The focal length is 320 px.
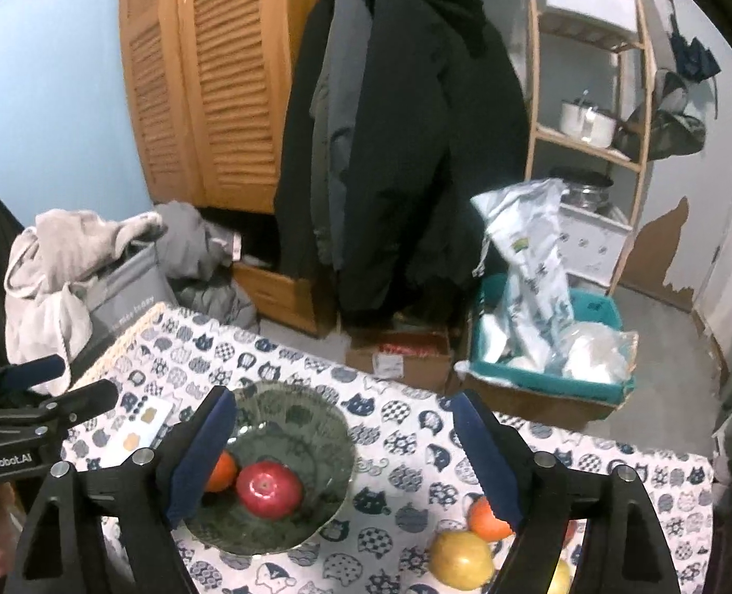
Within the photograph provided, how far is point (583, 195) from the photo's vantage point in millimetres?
667

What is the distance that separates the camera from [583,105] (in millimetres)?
515

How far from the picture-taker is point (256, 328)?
42.42 inches

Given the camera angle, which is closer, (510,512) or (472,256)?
(510,512)

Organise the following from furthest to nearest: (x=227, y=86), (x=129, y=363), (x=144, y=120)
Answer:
(x=144, y=120)
(x=227, y=86)
(x=129, y=363)

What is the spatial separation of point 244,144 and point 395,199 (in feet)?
1.523

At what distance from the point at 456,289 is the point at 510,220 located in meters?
0.219

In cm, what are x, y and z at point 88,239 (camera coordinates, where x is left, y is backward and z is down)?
(64.1, -53.3, -14.5)

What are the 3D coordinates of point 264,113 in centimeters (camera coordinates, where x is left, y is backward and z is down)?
(23.2, -64.4, -43.8)

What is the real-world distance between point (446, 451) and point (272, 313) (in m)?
0.816

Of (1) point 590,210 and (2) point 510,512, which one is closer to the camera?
(2) point 510,512

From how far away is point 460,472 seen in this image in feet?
1.151

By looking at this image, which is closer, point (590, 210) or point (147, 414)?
point (147, 414)

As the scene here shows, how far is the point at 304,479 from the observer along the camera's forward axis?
1.154 ft

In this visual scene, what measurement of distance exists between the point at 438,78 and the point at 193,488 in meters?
0.637

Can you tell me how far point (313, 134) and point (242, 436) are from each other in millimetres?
545

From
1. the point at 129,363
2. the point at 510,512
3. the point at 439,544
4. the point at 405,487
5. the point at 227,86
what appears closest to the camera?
the point at 510,512

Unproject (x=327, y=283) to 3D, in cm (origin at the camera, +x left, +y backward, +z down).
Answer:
(11.4, -95.9, -4.0)

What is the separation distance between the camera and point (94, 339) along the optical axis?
0.477 metres

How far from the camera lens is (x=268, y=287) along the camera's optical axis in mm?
994

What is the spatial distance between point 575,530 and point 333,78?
772 millimetres

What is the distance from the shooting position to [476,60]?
1.817 feet

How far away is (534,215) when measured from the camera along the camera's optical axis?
1.760 ft
